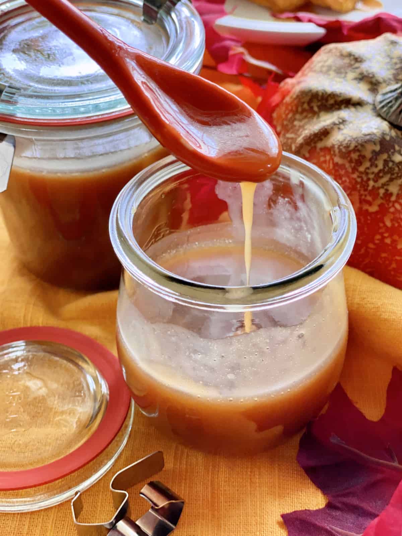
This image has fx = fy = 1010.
how far away is the jar rim seen at (233,293) from the camera in this shot
27.5 centimetres

distance from camera to the caramel drip seen at (248,238)?
31.6 centimetres

Work out how far the spot at (364,162) is from the camera's viewpoint.
34.8 centimetres

Estimate depth: the spot at (396,339).
34.1 centimetres

camera to the spot at (371,89) distance pls
36.6 centimetres

Not the pixel distance, the real one: how far is the jar rim seen at (233,293) from the caramel drip seen at (248,238)?
4.5 centimetres

In the actual world, the spot at (366,113) is how far from the spot at (371,89)?
1.4 centimetres

What's the camera's distance to the spot at (366,113)?
35.8 centimetres

